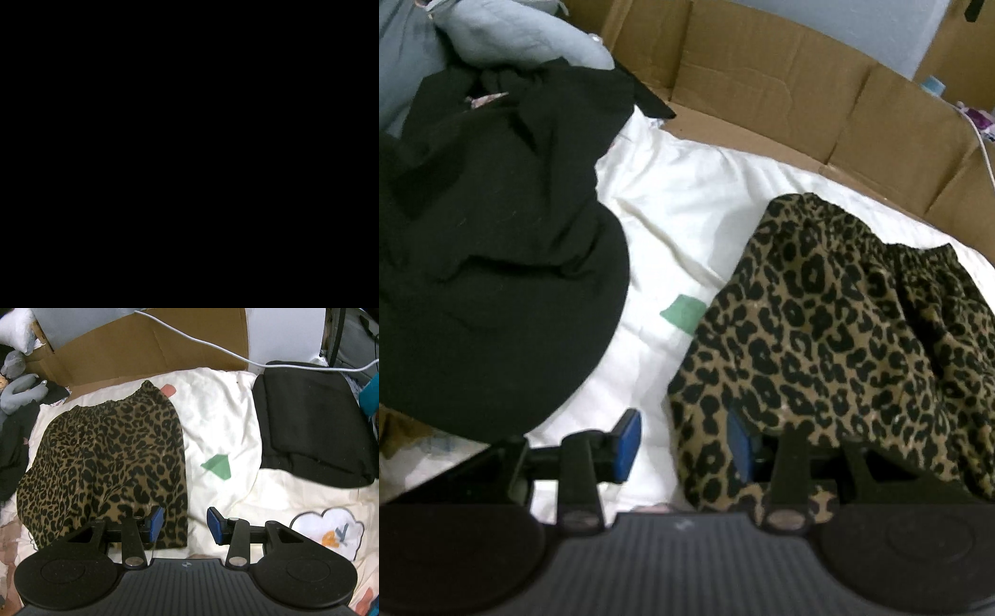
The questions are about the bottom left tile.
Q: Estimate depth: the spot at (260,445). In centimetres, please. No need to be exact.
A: 27 centimetres.
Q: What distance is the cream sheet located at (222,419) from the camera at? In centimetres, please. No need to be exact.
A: 32 centimetres.
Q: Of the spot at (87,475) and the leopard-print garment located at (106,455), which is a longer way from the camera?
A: The leopard-print garment located at (106,455).
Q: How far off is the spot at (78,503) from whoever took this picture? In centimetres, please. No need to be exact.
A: 25 centimetres.
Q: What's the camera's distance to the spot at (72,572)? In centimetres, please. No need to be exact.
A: 4 centimetres.
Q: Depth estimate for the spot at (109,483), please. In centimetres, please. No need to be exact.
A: 30 centimetres.
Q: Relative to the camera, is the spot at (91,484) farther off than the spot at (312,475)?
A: Yep.
